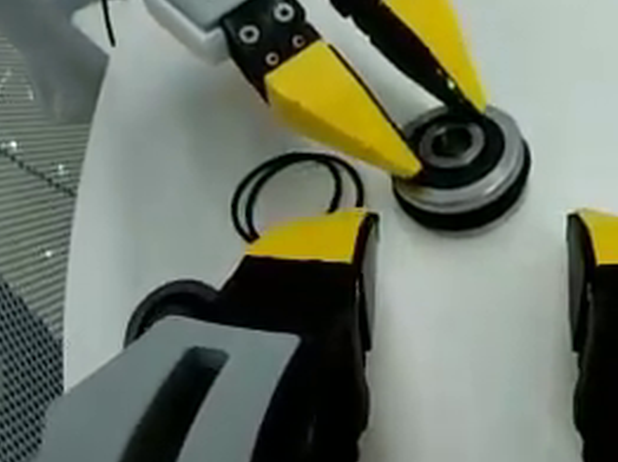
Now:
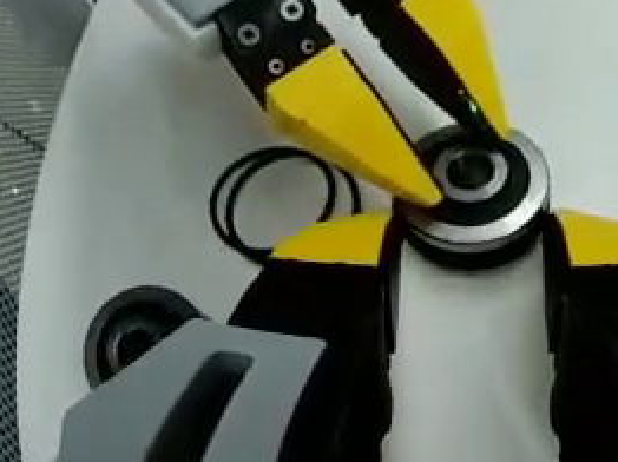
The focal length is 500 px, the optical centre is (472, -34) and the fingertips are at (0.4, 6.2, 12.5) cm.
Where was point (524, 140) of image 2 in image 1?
[501, 114]
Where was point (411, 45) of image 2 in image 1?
[394, 36]
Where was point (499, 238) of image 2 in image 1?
[478, 198]
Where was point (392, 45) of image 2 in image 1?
[380, 40]
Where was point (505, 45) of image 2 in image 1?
[484, 37]
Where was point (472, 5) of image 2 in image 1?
out of view
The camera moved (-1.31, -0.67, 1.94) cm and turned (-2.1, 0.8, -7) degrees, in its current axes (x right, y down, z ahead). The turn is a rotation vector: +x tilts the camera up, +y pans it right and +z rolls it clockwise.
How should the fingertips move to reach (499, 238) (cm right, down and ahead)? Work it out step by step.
Same point in image 1: (478, 198)
Lens distortion: too large to triangulate
Depth ≈ 10.9 cm
Right of the camera ≈ 0.7 cm
Down from the camera ≈ 6.6 cm
Offset = (right, down, depth) - fingertips = (0.7, 6.6, 10.9) - (0.4, 6.2, 12.5) = (0.3, 0.4, -1.6) cm
Would closing now pinch that exact spot? yes
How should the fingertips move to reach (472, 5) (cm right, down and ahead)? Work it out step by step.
Same point in image 1: out of view, so can't triangulate
Depth ≈ 13.5 cm
Right of the camera = (x - centre x) × depth / focal length = (472 - 472) × 13.5 / 500 = 0.0 cm
Down from the camera = (y - centre y) × depth / focal length = (5 - (-34)) × 13.5 / 500 = 1.1 cm
Offset = (right, down, depth) - fingertips = (0.0, 1.1, 13.5) - (0.4, 6.2, 12.5) = (-0.4, -5.1, 1.0) cm
Would closing now pinch that exact spot? no
